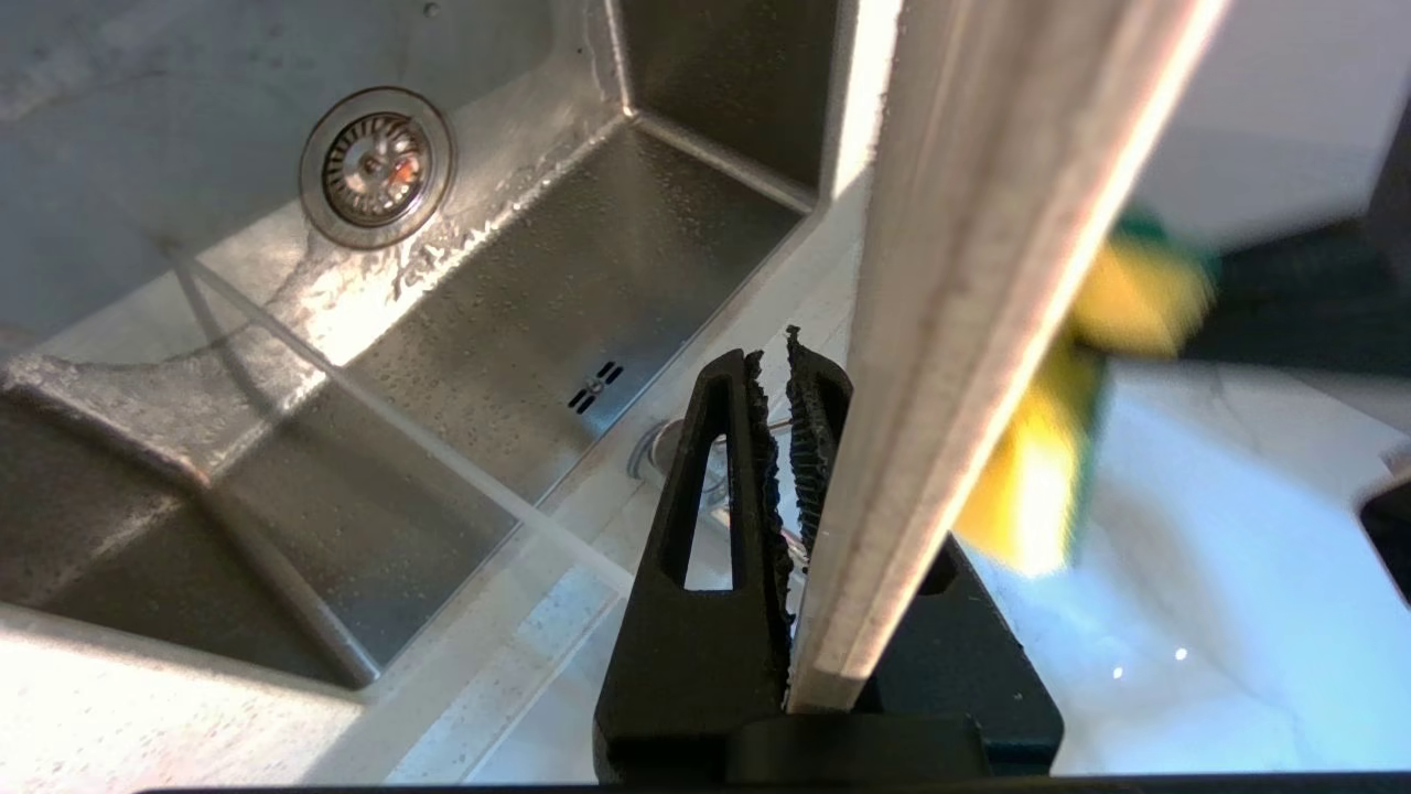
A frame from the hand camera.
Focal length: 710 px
the drain aperture needed - 11.0 centimetres.
the steel sink camera distance - 60.1 centimetres.
